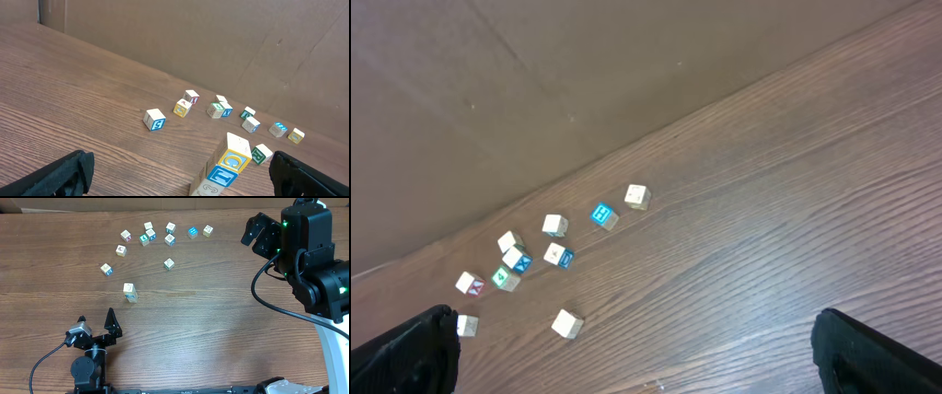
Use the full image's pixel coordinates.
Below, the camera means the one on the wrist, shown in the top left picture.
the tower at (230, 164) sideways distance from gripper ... 6.5 cm to the right
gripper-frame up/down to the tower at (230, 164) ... 8.8 cm down
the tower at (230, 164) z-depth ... 20.7 cm
